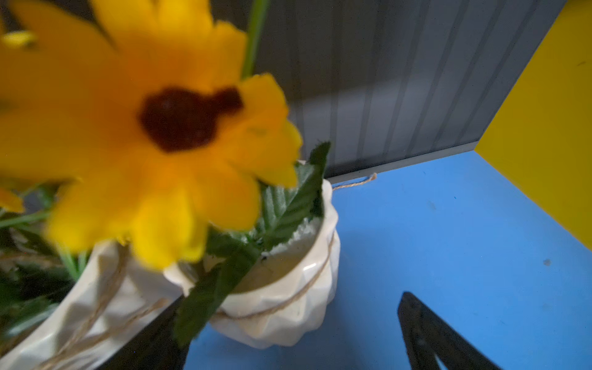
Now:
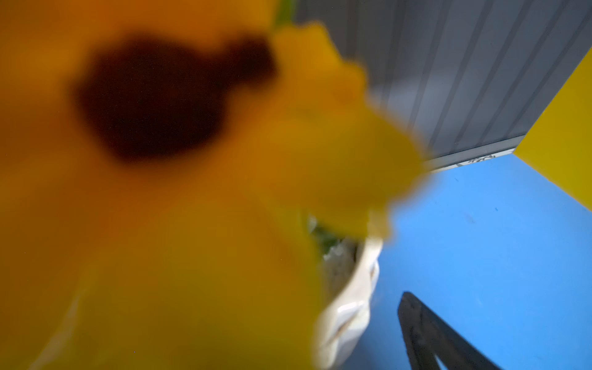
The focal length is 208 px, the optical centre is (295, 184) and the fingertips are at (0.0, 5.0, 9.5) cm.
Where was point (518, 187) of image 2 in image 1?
[476, 180]
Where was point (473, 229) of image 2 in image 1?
[435, 215]
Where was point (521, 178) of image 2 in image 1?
[480, 172]
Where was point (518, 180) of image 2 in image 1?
[477, 174]
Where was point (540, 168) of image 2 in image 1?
[496, 163]
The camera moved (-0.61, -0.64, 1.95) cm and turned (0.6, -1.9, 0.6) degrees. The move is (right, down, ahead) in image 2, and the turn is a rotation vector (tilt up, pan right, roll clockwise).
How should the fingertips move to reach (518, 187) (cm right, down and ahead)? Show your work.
Same point in image 1: (476, 180)
Lens distortion: small
Corrected for the turn = (476, 180) rotated by (-0.6, 1.9, -0.6) degrees = (488, 180)
Parallax in x = 488 − 518 = -30 px
Pixels from centre = 488 − 295 = 193 px
Depth = (focal length × move right − pixels from centre × move ahead) / parallax = (208 × (-0.61) − 193 × 1.95) / (-30) = (-126.88 − 376.35) / (-30) = -503.23 / (-30) = 16.8 cm
Right of the camera = (x − centre x) × depth / focal length = (518 − 295) × 16.8 / 208 = 18.0 cm
Down from the camera = (y − centre y) × depth / focal length = (187 − 184) × 16.8 / 208 = 0.2 cm
Offset = (right, down, depth) − fingertips = (18.0, 0.2, 16.8) − (0.0, 5.0, 9.5) = (18.0, -4.8, 7.3) cm
Between the fingers? no
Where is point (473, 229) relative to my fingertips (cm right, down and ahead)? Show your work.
Same point in image 1: (435, 215)
Lens distortion: small
Corrected for the turn = (435, 215) rotated by (-0.6, 1.9, -0.6) degrees = (446, 216)
Parallax in x = 446 − 473 = -27 px
Pixels from centre = 446 − 295 = 151 px
Depth = (focal length × move right − pixels from centre × move ahead) / parallax = (208 × (-0.61) − 151 × 1.95) / (-27) = (-126.88 − 294.45) / (-27) = -421.33 / (-27) = 15.6 cm
Right of the camera ≈ 13.4 cm
Down from the camera ≈ 3.2 cm
Offset = (right, down, depth) − fingertips = (13.4, 3.2, 15.6) − (0.0, 5.0, 9.5) = (13.4, -1.8, 6.1) cm
Between the fingers? no
